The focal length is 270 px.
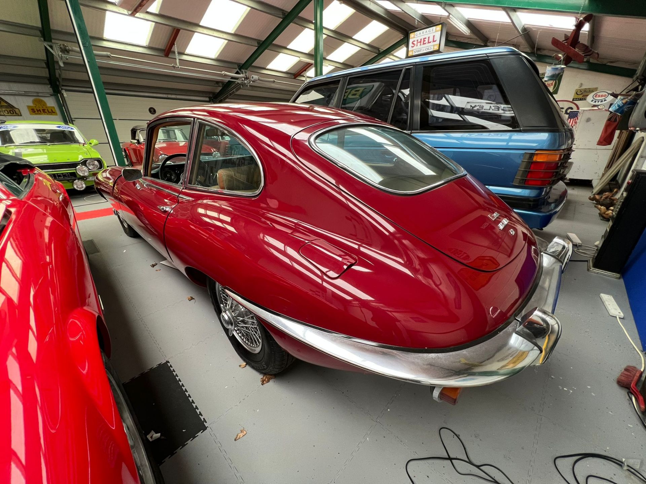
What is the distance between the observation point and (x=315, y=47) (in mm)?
7367

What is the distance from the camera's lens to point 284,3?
341 inches

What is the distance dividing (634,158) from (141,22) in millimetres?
13126

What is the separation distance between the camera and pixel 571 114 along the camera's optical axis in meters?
7.34

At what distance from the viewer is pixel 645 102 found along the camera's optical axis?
2258 mm

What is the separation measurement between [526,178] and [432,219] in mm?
1648

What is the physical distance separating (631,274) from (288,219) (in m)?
3.09

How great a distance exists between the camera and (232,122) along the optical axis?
1443 mm

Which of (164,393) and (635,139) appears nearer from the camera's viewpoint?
(164,393)

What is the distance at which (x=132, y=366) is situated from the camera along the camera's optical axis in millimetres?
1701

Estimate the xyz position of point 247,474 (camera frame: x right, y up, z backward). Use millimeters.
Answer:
(-334, -1028, -1180)

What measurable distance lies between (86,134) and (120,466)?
590 inches

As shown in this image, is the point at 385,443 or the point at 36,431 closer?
the point at 36,431

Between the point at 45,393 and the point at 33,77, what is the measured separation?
46.8 feet

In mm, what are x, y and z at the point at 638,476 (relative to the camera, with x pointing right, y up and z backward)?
(1338, -997, -1134)

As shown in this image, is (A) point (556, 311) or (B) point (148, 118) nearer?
(A) point (556, 311)

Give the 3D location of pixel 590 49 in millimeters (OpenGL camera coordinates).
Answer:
(6309, 4527, -6285)

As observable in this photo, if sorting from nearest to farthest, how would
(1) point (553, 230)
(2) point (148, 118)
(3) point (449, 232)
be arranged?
1. (3) point (449, 232)
2. (1) point (553, 230)
3. (2) point (148, 118)

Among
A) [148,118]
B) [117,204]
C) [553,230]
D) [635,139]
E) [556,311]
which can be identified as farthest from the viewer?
[148,118]

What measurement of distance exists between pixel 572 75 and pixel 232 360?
12.5 m

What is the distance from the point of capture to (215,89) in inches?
550

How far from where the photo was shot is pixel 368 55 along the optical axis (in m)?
13.4

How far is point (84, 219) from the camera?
4.28m
